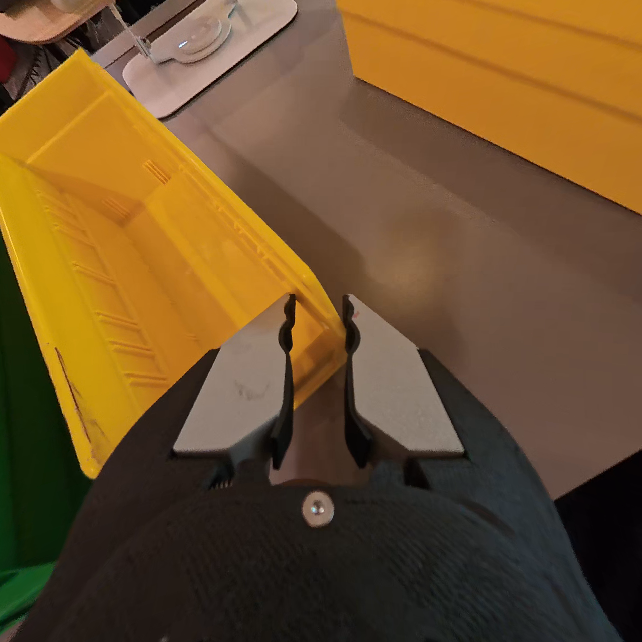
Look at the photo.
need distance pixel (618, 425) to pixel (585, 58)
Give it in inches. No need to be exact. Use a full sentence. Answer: The vector from pixel (618, 425) to pixel (585, 58) has a length of 7 in.
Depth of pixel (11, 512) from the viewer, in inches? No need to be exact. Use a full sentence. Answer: The distance from the camera to pixel (11, 512) is 6 in.
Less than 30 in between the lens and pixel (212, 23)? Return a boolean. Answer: True
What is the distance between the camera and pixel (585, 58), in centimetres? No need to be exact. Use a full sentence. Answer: Seen from the camera, pixel (585, 58) lies at a depth of 13 cm.
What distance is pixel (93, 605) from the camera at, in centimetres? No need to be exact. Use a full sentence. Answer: In camera coordinates, pixel (93, 605) has a depth of 4 cm.
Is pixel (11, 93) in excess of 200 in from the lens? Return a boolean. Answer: False
